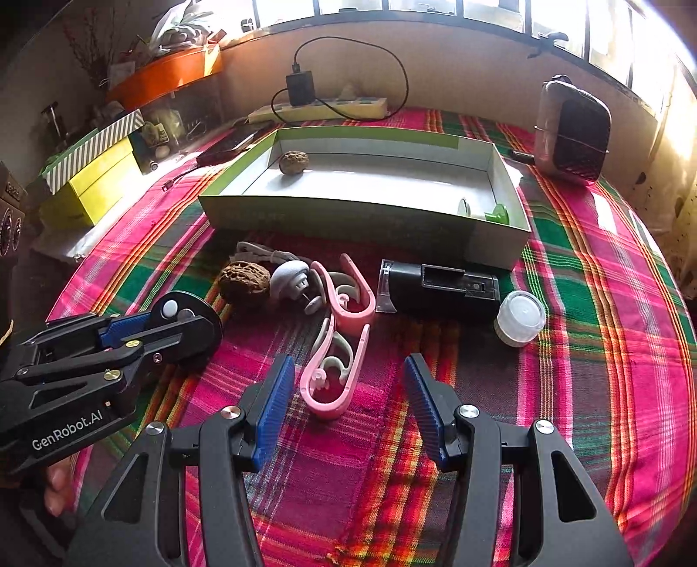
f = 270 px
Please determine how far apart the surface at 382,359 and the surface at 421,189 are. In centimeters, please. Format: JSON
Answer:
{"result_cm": 16.0}
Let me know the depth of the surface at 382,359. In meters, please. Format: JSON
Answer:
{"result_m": 0.129}
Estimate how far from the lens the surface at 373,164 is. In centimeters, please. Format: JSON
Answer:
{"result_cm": 25.0}
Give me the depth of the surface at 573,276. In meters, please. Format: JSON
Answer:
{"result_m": 0.149}
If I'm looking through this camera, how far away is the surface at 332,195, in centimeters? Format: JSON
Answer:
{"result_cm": 22.0}
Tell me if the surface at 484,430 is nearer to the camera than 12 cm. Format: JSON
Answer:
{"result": true}
